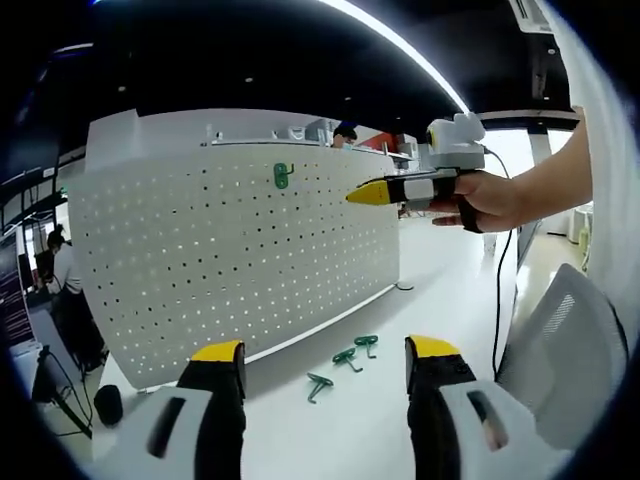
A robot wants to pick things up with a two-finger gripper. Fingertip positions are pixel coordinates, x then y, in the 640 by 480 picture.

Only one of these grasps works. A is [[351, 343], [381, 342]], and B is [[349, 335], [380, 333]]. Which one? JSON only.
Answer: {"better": "A", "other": "misses"}

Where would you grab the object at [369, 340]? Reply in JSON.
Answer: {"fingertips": [[349, 344], [382, 341]]}

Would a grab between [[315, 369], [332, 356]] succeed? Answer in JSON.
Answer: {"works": false, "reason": "misses"}

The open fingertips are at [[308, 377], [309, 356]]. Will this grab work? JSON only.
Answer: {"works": false, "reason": "misses"}

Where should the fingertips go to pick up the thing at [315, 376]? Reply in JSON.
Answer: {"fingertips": [[307, 392], [328, 377]]}

